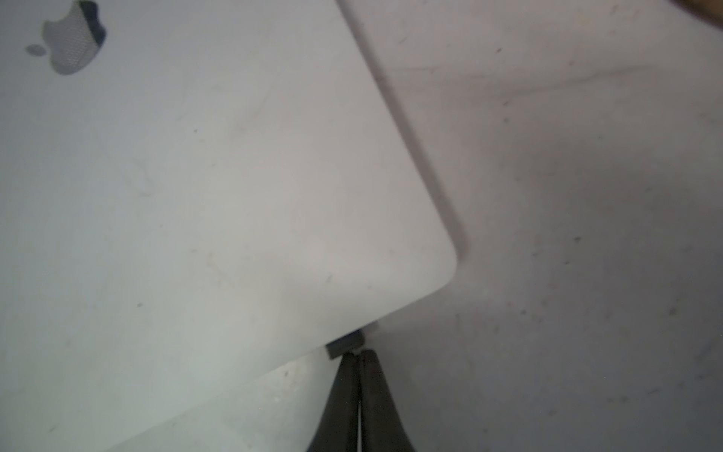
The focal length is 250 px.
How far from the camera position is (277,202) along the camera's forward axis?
0.09m

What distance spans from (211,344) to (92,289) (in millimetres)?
50

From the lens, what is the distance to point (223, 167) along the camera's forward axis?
92mm

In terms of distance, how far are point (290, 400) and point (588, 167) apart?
142mm

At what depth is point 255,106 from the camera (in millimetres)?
94

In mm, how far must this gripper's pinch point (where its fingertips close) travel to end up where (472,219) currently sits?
68

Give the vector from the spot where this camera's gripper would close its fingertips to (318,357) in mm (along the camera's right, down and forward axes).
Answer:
(-16, -1, 4)

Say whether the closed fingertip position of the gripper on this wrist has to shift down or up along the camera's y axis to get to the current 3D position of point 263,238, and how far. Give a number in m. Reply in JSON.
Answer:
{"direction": "up", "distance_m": 0.045}

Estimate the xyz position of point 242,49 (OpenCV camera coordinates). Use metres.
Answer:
(-0.044, -0.061, 0.097)

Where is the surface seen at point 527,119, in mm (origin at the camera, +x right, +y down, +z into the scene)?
(67, -37, 100)

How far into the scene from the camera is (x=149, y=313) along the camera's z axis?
9.3 cm

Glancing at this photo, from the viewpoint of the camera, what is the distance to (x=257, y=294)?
0.295ft

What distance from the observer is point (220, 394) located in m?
0.10

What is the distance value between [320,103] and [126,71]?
82 millimetres

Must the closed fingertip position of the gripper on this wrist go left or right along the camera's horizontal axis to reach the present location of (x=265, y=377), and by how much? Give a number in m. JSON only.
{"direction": "left", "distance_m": 0.037}

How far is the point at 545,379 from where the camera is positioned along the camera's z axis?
0.09m

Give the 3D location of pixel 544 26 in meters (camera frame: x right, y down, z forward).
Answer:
(0.076, -0.074, 0.103)

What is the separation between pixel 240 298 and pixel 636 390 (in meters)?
0.14

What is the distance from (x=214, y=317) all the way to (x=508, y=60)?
0.15m

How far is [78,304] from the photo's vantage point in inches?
3.78

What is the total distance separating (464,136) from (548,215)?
42mm

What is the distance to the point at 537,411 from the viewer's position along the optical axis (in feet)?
0.30
